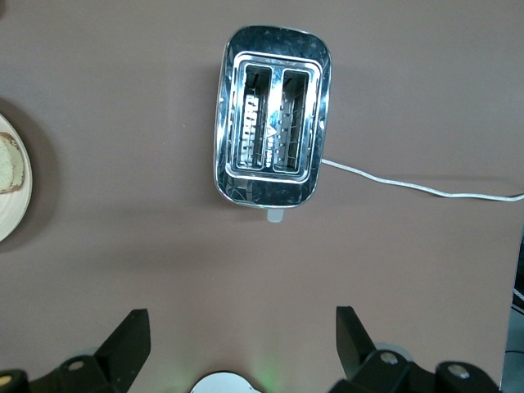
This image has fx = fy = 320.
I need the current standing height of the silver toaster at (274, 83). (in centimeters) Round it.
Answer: 18
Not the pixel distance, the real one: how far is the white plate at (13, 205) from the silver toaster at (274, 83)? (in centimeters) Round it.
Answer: 52
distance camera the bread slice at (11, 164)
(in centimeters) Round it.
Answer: 56
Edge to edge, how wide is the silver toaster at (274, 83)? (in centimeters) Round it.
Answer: 15
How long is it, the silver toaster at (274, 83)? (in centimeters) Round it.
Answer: 25
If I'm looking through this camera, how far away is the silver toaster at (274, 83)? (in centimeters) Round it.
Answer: 43
